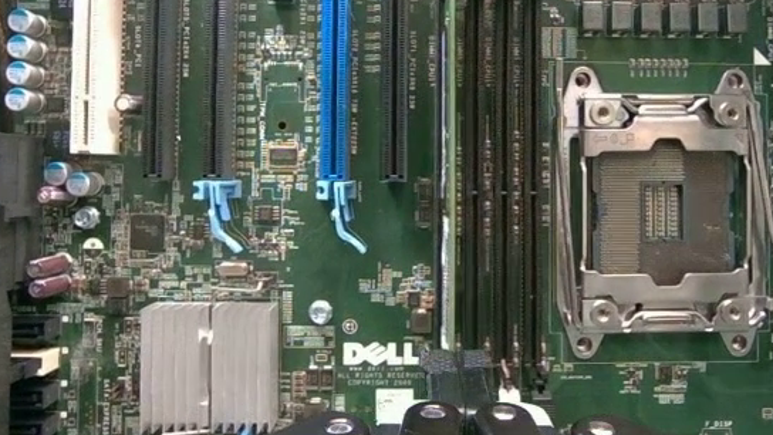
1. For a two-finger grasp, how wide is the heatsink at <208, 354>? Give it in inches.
1.8 in.
